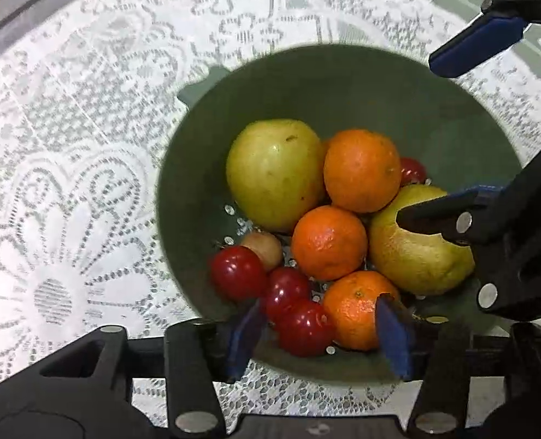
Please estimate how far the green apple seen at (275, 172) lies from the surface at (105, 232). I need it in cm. ~14.0 centimeters.
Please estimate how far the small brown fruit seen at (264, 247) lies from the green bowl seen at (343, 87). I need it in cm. ~11.5 centimeters.
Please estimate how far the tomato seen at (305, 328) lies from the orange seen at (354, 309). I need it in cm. ~2.9 centimeters.
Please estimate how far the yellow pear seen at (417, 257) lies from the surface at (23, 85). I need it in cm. ~39.7 centimeters.
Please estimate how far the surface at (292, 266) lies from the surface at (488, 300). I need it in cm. ~16.0 centimeters.
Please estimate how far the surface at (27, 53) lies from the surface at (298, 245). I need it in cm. ~37.8 centimeters.
